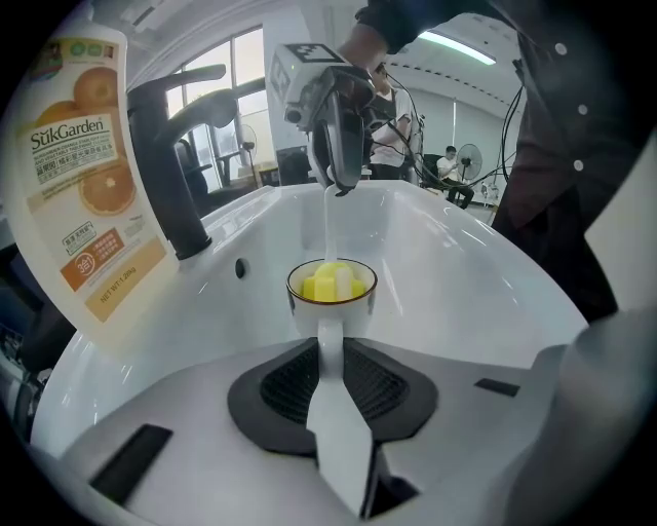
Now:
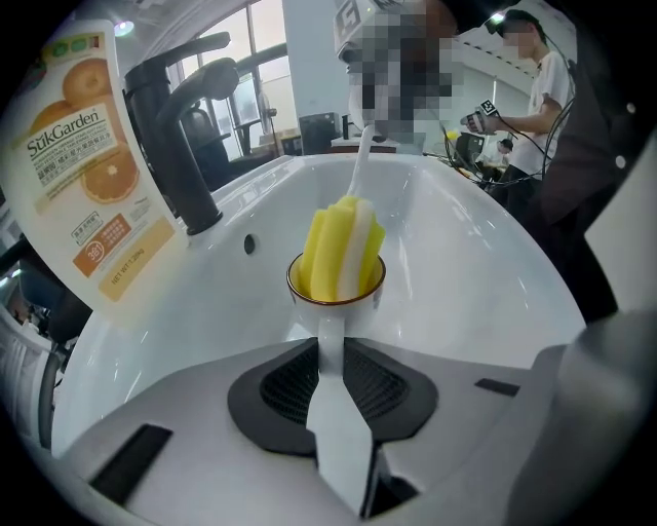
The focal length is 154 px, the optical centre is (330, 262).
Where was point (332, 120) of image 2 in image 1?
[306, 153]
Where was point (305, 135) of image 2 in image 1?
[282, 167]
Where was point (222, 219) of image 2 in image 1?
[211, 244]
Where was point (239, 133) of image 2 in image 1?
[219, 164]
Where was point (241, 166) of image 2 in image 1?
[221, 198]
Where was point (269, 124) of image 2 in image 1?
[247, 157]
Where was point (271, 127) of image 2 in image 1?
[249, 160]
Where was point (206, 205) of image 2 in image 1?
[196, 230]
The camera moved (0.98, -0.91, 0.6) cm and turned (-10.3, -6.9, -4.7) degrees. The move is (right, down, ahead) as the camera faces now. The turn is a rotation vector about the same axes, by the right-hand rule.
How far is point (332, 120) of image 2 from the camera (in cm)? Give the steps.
Same point in image 1: (306, 153)
Lens distortion: too large to triangulate
Depth ≈ 200.9 cm
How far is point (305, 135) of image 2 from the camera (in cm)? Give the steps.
Same point in image 1: (282, 167)
Lens distortion: too large to triangulate
Depth ≈ 228.2 cm
